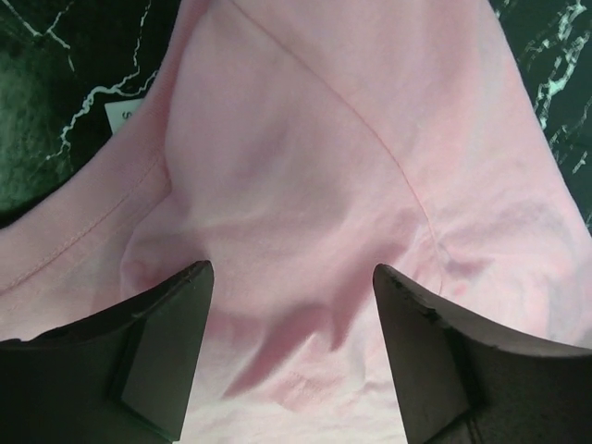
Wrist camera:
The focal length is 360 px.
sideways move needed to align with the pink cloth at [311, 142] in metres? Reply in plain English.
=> Around 0.007m to the right.
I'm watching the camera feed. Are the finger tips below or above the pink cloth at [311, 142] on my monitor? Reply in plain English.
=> In the image, the finger tips are below the pink cloth at [311, 142].
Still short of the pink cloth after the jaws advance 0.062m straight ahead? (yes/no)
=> No
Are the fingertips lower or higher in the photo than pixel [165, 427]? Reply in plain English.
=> The fingertips are higher in the photo.
